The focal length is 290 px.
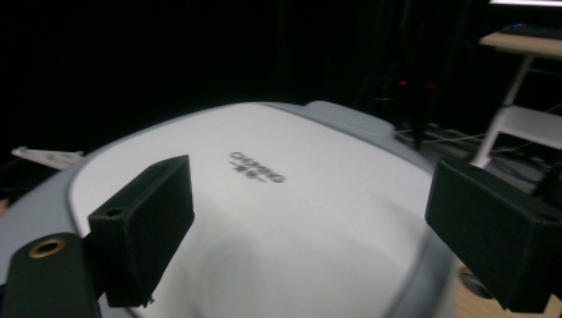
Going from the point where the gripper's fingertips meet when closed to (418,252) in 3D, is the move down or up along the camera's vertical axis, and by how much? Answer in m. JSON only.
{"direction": "down", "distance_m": 0.031}

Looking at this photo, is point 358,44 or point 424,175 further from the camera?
point 358,44

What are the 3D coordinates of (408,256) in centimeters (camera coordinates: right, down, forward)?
(5.1, 3.9, 11.3)

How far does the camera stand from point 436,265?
113 millimetres

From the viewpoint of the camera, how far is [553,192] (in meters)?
0.836

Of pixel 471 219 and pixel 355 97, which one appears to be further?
pixel 355 97

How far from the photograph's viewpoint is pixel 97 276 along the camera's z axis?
0.064m

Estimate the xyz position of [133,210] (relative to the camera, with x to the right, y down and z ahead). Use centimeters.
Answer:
(-3.3, 1.2, 6.4)

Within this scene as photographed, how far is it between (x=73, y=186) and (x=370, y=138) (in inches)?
6.85

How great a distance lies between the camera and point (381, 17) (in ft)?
4.296

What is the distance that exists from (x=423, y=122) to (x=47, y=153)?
1.633 meters

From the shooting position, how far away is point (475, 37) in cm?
153.4

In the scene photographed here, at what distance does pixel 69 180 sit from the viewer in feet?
0.520

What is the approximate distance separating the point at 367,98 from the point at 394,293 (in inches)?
61.95

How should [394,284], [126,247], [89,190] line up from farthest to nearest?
[89,190], [394,284], [126,247]

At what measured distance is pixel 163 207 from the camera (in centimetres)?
7.7

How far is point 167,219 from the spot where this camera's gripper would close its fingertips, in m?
0.053

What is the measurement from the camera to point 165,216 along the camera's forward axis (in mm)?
78

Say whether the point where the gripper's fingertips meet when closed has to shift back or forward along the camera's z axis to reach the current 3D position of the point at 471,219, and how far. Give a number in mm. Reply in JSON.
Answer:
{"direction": "back", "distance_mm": 36}

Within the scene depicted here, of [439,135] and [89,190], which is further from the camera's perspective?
[439,135]

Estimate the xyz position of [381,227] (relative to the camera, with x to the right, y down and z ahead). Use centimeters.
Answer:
(4.4, 3.0, 12.5)

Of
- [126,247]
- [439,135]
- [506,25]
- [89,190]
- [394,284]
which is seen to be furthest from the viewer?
[439,135]

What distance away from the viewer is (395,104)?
1.941 meters

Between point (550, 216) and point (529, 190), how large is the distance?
1.945 m

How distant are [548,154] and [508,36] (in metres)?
0.921

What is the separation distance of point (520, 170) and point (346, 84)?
1.153 metres

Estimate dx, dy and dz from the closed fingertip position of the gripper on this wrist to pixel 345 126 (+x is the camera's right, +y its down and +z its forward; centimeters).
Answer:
(3.5, -2.8, 8.4)
